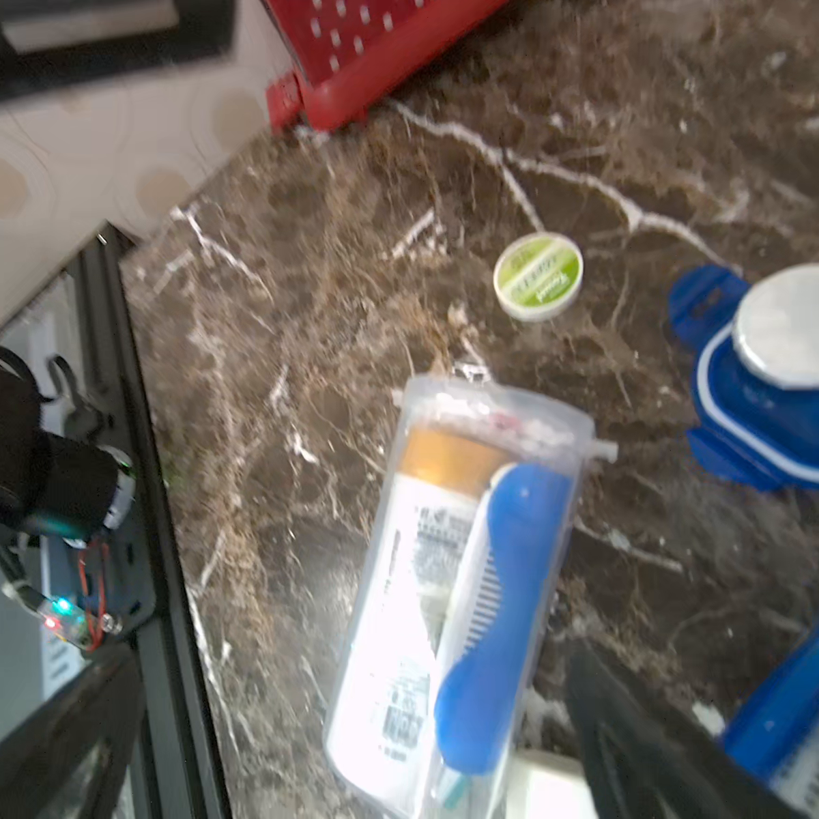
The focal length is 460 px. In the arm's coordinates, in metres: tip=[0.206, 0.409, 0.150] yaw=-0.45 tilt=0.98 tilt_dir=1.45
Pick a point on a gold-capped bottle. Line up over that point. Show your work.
Gold-capped bottle: pixel (408, 589)
Where the gripper would land: (447, 658)
Gap right in the picture ≈ -0.011 m
Gap up in the picture ≈ 0.021 m
Picture right, in the arm's axes = (cos(yaw), sin(yaw)) = (cos(-0.45), sin(-0.45)) = (0.900, -0.435)
Picture up, in the arm's axes = (-sin(yaw), cos(yaw)) = (0.435, 0.900)
Move = gap right * picture right + gap up * picture up = -0.011 * (0.900, -0.435) + 0.021 * (0.435, 0.900) = (-0.001, 0.024) m
Goal = tip + move = (0.206, 0.409) + (-0.001, 0.024) = (0.205, 0.433) m
Distance to move = sqrt((-0.001)^2 + 0.024^2) = 0.024 m
Lined up already (within 0.02 m)? 0.024 >= 0.02, so no
